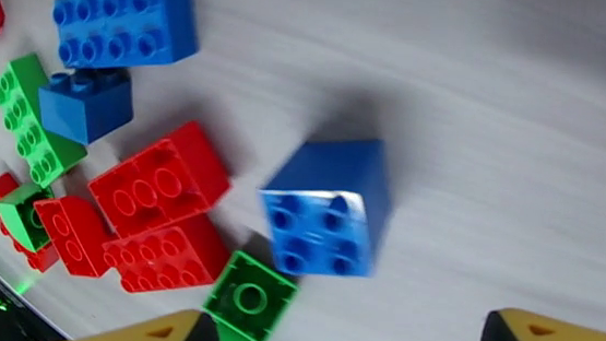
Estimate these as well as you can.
Range to the square blue brick?
1: 0.066 m
2: 0.251 m
3: 0.129 m
Answer: 3: 0.129 m
Distance and direction, both horizontal and vertical, from the gripper's aim to the square blue brick? Report lengths in metres.
Answer: left by 0.011 m, up by 0.000 m
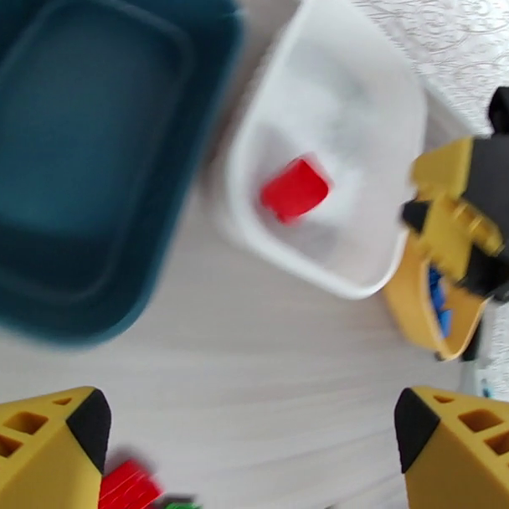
Range to the teal tray at (63,151)?
1: 0.201 m
2: 0.124 m
3: 0.076 m
Answer: 1: 0.201 m
Distance and direction, both horizontal and vertical, from the gripper's aim to the teal tray at (63,151)?
1: right by 0.117 m, down by 0.049 m
2: left by 0.117 m, down by 0.049 m
3: left by 0.117 m, up by 0.049 m
4: right by 0.117 m, up by 0.049 m
Answer: 3: left by 0.117 m, up by 0.049 m
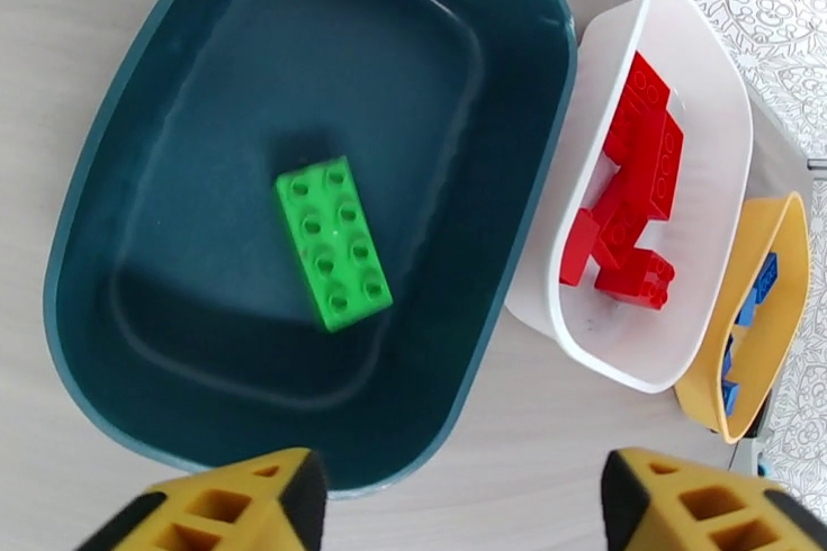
Range to the white container at (717,113)?
1: 0.310 m
2: 0.178 m
3: 0.949 m
4: 0.543 m
Answer: 1: 0.310 m
Distance and direction, both horizontal and vertical, from the gripper's aim to the white container at (717,113)?
1: right by 0.210 m, down by 0.041 m
2: right by 0.210 m, up by 0.041 m
3: left by 0.210 m, up by 0.041 m
4: left by 0.210 m, down by 0.041 m
Answer: 2: right by 0.210 m, up by 0.041 m
